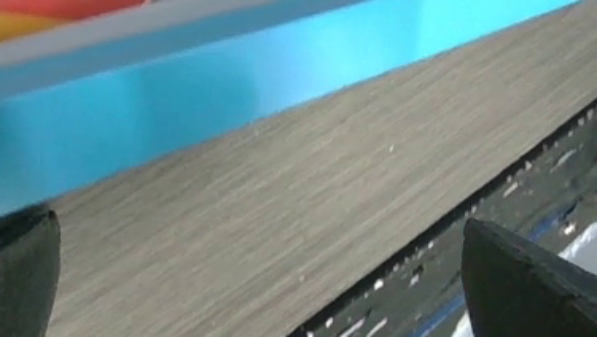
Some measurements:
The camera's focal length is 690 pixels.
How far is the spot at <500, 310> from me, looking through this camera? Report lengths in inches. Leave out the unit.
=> 5.0
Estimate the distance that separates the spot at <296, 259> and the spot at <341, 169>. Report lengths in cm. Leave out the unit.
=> 3.4
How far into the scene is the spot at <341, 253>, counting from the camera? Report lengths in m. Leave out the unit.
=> 0.247
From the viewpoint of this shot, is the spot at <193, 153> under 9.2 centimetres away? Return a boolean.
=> False
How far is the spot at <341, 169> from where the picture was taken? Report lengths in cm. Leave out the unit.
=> 21.8
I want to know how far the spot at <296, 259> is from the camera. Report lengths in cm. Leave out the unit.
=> 22.7
